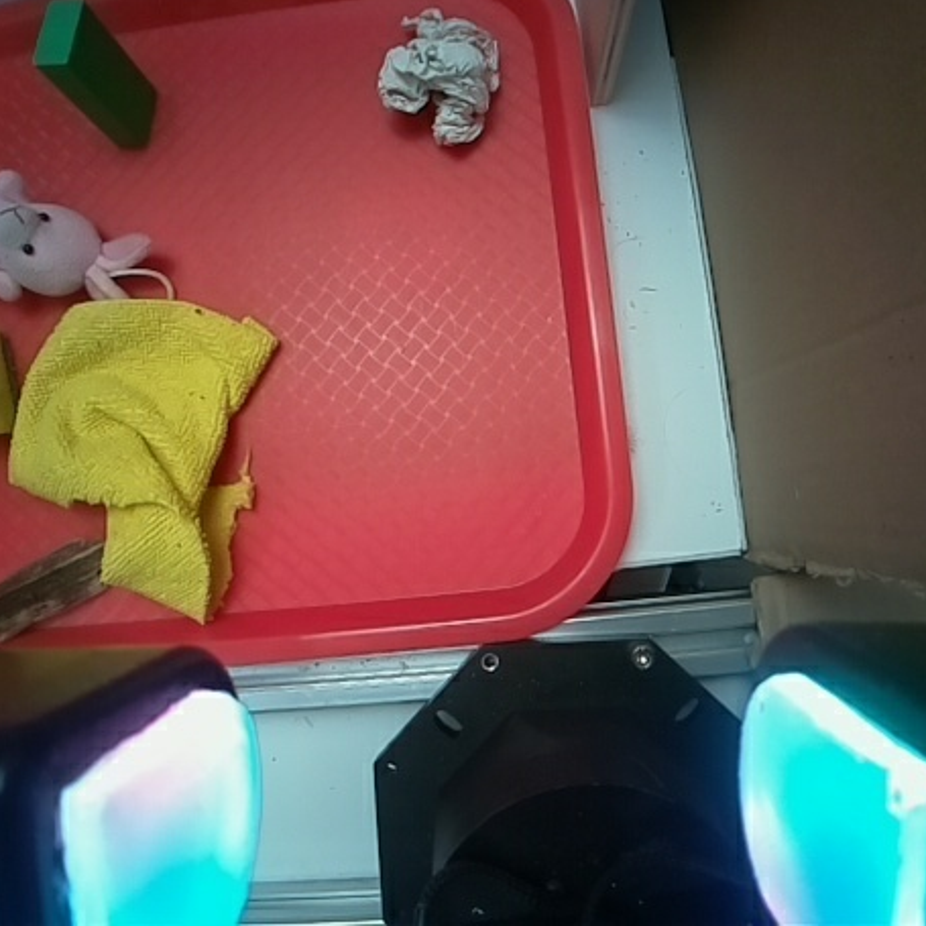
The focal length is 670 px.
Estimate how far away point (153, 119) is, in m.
0.314
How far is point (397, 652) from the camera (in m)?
0.290
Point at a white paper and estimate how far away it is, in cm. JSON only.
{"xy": [438, 78], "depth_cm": 28.9}
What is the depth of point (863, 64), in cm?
16.8
